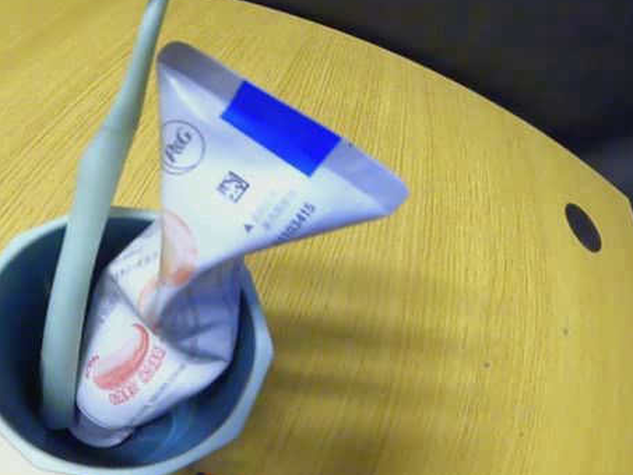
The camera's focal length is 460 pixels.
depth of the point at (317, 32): 41.7 centimetres
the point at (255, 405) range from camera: 18.6 centimetres
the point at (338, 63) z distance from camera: 38.5 centimetres
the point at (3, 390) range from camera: 8.5 centimetres
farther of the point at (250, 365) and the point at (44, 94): the point at (44, 94)
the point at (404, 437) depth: 20.3 centimetres
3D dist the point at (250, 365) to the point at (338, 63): 35.7 centimetres
